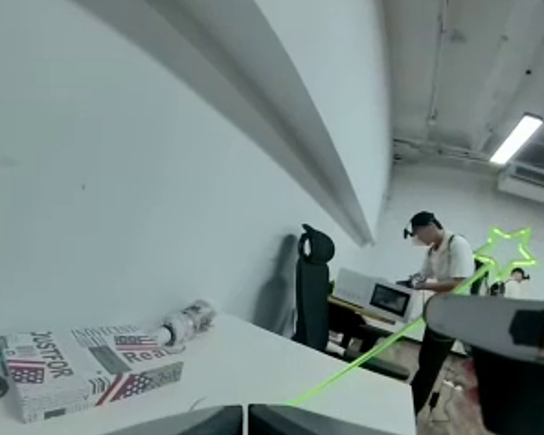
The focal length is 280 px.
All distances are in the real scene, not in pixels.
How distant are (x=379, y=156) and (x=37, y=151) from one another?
118.03 inches

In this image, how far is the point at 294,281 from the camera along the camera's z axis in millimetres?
1577

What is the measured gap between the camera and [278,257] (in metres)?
1.28

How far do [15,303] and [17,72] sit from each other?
1.155 feet

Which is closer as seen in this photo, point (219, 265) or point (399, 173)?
point (219, 265)

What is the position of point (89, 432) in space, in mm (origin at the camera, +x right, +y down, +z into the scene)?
(-211, 245, 220)

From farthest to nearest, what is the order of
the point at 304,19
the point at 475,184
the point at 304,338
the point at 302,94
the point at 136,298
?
the point at 475,184, the point at 304,338, the point at 302,94, the point at 304,19, the point at 136,298

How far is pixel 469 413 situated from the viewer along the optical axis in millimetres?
1927

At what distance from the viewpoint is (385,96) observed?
2664 millimetres

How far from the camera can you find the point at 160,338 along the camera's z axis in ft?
1.59

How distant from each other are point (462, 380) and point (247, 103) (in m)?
3.96

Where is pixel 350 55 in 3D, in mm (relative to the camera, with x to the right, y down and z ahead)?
(368, -757, 1228)

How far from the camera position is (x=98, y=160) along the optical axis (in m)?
0.44

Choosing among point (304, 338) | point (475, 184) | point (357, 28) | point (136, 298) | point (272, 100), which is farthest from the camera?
point (475, 184)

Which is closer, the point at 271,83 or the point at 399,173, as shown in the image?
the point at 271,83

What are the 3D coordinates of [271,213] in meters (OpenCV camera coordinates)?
(-0.003, -0.016, 1.125)

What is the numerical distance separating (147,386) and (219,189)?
0.56 meters

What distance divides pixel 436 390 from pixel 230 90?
3.28 meters

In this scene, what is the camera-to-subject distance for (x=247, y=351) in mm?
609

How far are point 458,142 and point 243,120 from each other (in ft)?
15.15

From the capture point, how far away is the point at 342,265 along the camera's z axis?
2.99 m

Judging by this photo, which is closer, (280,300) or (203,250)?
(203,250)

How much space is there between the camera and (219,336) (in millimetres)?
652
